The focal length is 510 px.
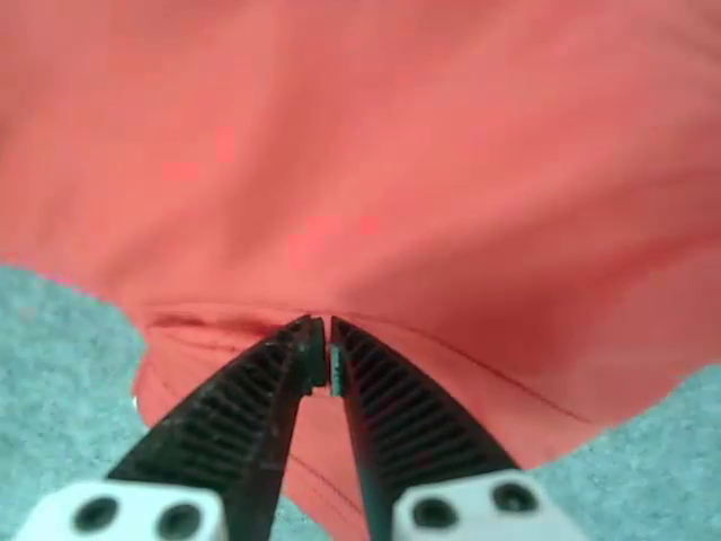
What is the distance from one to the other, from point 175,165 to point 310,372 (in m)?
0.064

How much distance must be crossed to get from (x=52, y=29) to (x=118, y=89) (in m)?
0.019

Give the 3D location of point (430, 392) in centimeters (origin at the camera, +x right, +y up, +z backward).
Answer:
(1.5, -2.5, -10.1)

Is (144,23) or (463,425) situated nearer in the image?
(463,425)

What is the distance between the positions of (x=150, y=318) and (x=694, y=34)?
0.159m

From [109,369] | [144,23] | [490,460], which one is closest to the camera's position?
[490,460]

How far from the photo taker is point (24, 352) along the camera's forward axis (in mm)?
162

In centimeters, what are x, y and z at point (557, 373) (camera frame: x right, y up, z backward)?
(6.1, -3.3, -15.5)

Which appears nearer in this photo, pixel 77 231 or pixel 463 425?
pixel 463 425

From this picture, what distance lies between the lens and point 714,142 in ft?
0.421

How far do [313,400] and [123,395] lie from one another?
0.205 feet

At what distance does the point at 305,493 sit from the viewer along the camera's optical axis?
0.186 metres

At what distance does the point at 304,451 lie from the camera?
17.8 centimetres

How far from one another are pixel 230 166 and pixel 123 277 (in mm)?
47

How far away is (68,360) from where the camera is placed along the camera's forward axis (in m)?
0.163

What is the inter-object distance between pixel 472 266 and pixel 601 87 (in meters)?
0.054

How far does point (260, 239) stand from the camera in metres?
0.142

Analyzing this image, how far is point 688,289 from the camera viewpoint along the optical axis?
14.1 centimetres

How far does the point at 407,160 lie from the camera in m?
0.131

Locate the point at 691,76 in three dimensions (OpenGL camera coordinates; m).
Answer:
(0.080, 0.045, -0.122)

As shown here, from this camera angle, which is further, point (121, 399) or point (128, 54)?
point (121, 399)

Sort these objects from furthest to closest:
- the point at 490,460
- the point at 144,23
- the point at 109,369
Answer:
the point at 109,369
the point at 144,23
the point at 490,460

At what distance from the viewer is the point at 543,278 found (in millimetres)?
143
